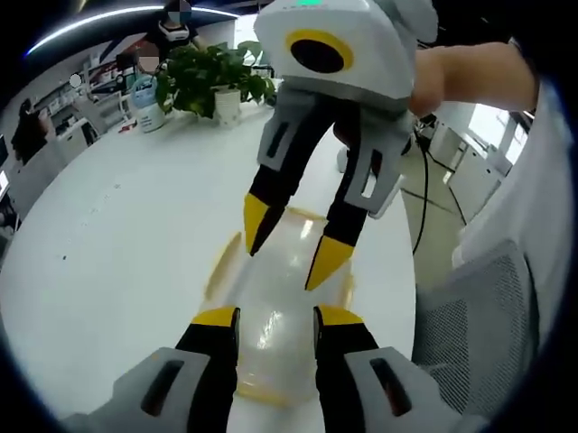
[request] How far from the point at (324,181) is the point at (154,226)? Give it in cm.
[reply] 31.5 cm
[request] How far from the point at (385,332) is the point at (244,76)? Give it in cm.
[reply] 65.1 cm
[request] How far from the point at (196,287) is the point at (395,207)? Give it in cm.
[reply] 36.7 cm
